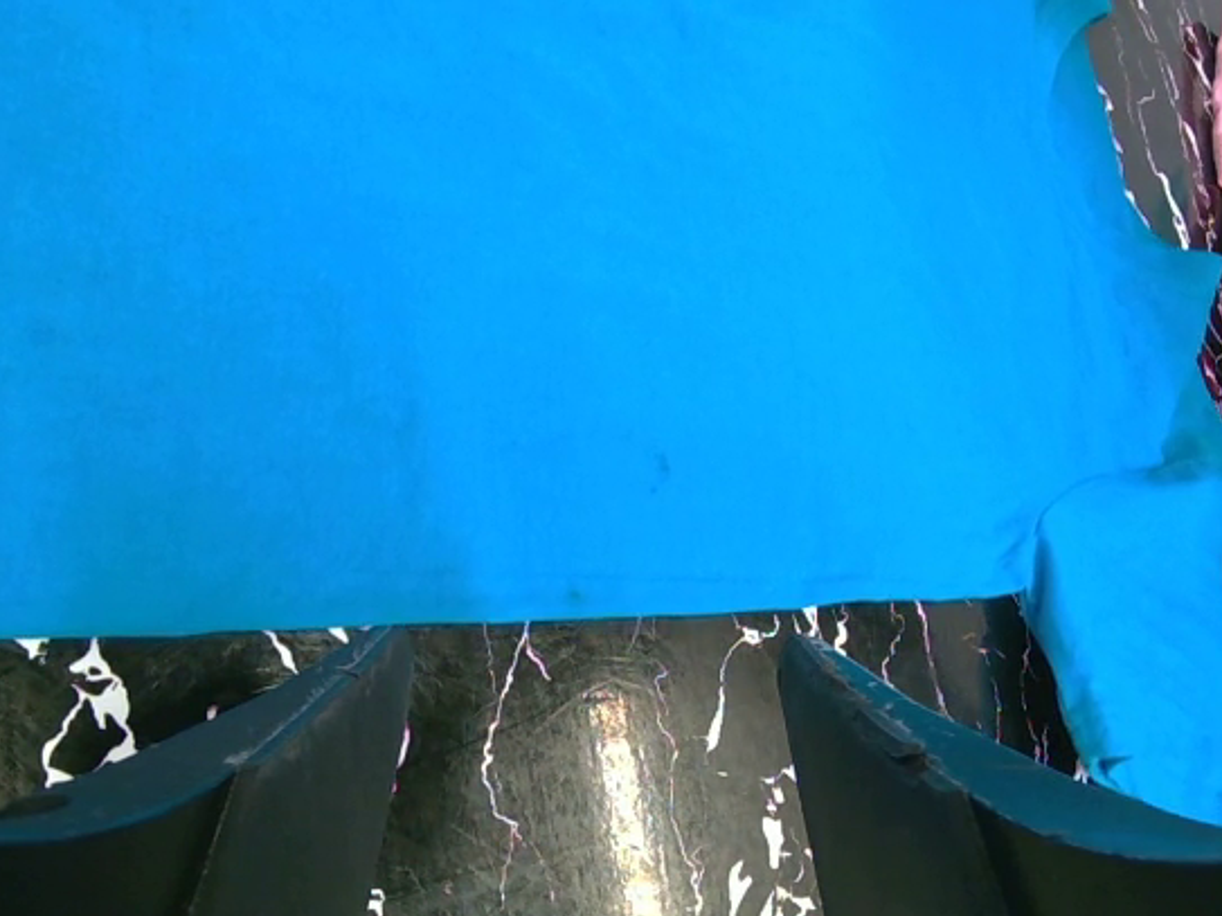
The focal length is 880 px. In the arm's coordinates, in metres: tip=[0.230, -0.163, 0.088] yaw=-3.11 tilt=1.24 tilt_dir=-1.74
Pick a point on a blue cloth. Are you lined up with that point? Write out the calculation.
Blue cloth: at (320, 313)
Going straight down, the gripper lands at: (433, 714)
Error right in the picture ≈ -0.040 m
Error up in the picture ≈ 0.097 m
Picture right, in the arm's axes = (cos(yaw), sin(yaw)) = (cos(-3.11), sin(-3.11)) = (-1.000, -0.032)
Picture up, in the arm's axes = (-sin(yaw), cos(yaw)) = (0.032, -1.000)
Move = error right × picture right + error up × picture up = -0.040 × (-1.000, -0.032) + 0.097 × (0.032, -1.000) = (0.043, -0.096) m
New position = tip + move = (0.230, -0.163) + (0.043, -0.096) = (0.273, -0.259) m
Length of the move = √(0.043² + (-0.096)²) = 0.105 m
Lined up (within 0.02 m)? 0.105 ≥ 0.02, so no
